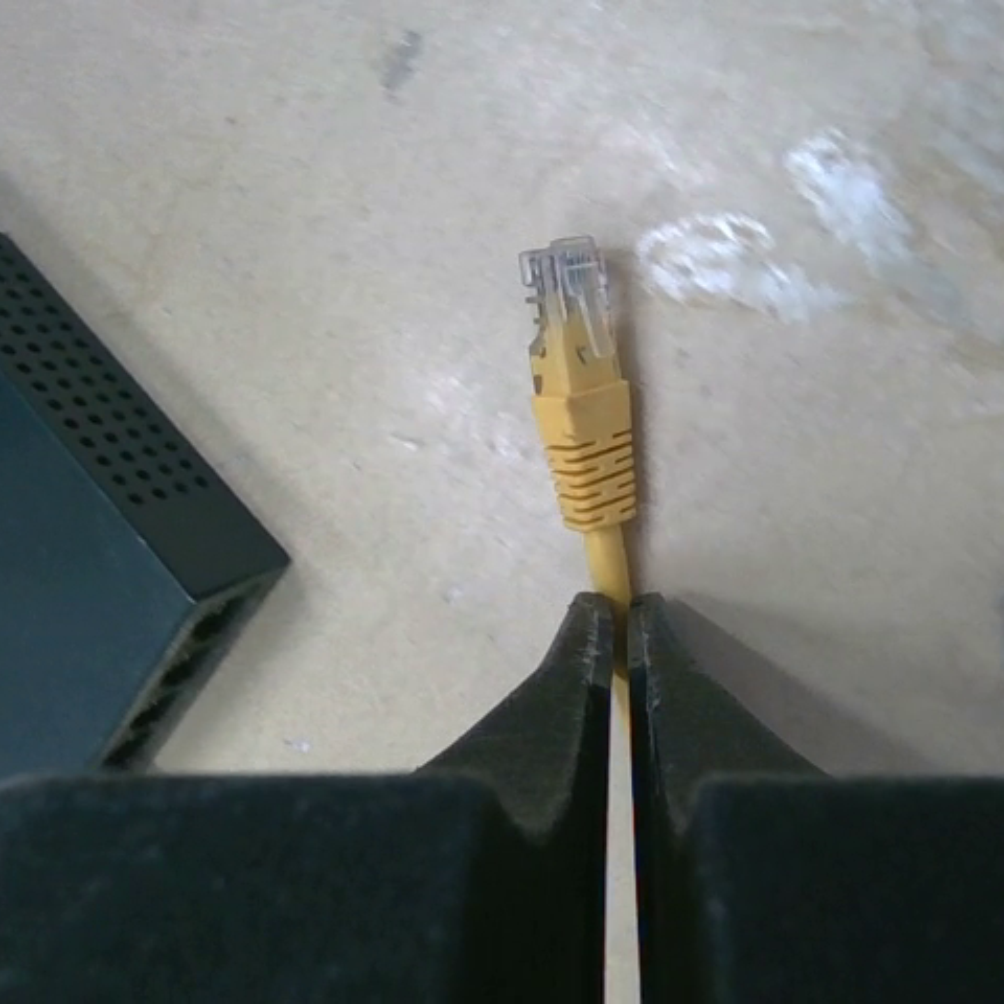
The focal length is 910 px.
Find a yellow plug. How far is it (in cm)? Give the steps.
Location: (580, 388)
Opposite edges: (543, 435), (631, 418)
Size in pixels = √((631 - 543)² + (435 - 418)²) = 90 px
True size ≈ 1.4 cm
Depth = focal length · true size / size in pixels = 910 · 1.4 / 90 = 14.2 cm
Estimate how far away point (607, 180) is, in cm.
13.9
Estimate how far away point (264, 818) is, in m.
0.032
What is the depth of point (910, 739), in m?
0.140
